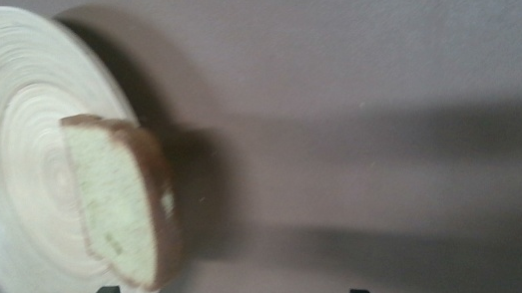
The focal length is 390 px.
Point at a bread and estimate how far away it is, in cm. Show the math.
Position in the image: (122, 202)
Opposite edges: (108, 120), (144, 289)
Span in the image = sqrt((144 - 108)^2 + (289 - 120)^2) = 173 px
True span ≈ 10.8 cm
Distance = focal length * true span / span in the image = 390 * 10.8 / 173 = 24.3 cm
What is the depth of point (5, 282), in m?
0.40
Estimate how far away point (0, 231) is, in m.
0.40
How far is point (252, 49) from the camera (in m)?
0.24
